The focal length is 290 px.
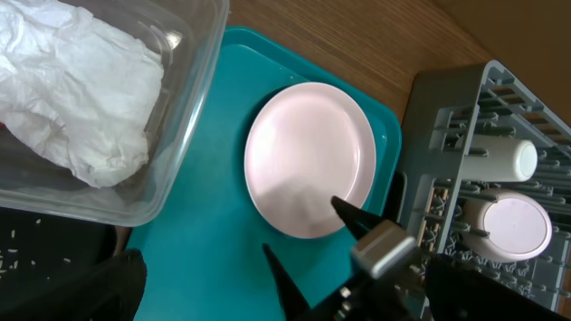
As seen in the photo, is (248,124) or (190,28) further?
(248,124)

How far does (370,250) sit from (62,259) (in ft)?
0.871

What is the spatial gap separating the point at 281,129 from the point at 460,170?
22.4 centimetres

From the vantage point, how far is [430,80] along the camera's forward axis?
432 mm

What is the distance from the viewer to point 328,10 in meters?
0.377

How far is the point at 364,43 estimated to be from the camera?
406mm

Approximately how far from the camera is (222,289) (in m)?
0.331

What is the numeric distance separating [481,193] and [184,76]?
0.458m

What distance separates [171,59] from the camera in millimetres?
287

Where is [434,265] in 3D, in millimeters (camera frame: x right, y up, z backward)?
(46, -33, -90)

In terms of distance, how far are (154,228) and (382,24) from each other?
39.8cm

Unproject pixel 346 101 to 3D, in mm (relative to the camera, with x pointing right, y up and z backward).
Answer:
(77, 74, -372)

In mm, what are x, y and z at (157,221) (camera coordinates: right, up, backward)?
(-129, -62, -297)

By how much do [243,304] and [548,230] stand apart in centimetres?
44.1

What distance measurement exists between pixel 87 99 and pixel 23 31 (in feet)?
0.193

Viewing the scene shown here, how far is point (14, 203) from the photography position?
16.6 cm

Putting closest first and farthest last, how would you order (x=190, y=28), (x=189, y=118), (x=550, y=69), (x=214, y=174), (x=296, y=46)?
1. (x=189, y=118)
2. (x=190, y=28)
3. (x=214, y=174)
4. (x=296, y=46)
5. (x=550, y=69)

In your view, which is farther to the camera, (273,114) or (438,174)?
(438,174)

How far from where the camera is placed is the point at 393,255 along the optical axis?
7.85 inches

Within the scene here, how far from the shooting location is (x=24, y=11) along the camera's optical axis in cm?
21.0

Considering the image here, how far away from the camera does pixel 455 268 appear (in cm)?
8.0

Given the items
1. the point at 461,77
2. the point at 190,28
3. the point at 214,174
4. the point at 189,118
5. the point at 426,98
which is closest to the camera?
the point at 189,118

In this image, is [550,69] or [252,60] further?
[550,69]
